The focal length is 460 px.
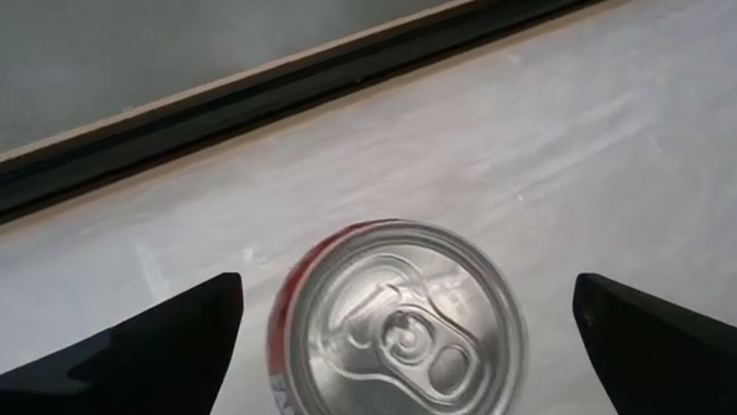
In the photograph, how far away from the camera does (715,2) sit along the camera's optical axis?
1.050 ft

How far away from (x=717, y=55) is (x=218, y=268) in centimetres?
34.2

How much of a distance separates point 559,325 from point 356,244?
16.9cm

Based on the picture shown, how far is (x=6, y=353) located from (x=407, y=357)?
19.8 centimetres

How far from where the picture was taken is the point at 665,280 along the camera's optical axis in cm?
24.7

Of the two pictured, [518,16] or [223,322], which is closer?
[223,322]

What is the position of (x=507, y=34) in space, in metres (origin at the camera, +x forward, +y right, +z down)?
(0.287, 0.087, -0.108)

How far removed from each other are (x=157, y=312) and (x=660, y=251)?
0.861 feet

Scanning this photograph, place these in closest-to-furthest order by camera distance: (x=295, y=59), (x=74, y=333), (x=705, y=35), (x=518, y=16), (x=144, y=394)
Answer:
(x=144, y=394), (x=74, y=333), (x=295, y=59), (x=518, y=16), (x=705, y=35)

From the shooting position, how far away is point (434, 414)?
0.097m

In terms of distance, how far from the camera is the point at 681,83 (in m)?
0.293

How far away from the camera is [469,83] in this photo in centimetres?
27.3

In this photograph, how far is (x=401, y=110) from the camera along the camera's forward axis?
0.261 meters

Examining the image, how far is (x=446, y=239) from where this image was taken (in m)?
0.110

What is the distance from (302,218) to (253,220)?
0.025 m

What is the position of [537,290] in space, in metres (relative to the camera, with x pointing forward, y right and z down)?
(0.236, 0.087, 0.043)

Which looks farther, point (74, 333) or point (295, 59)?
point (295, 59)

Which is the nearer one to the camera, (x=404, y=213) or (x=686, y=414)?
(x=686, y=414)

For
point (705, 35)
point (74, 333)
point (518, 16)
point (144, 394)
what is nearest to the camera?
point (144, 394)

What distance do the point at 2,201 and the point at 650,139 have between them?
0.350m

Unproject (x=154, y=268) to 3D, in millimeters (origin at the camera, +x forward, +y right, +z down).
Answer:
(217, -103, 30)

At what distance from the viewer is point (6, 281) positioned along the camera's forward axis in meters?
0.207

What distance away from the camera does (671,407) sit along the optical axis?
0.077 meters
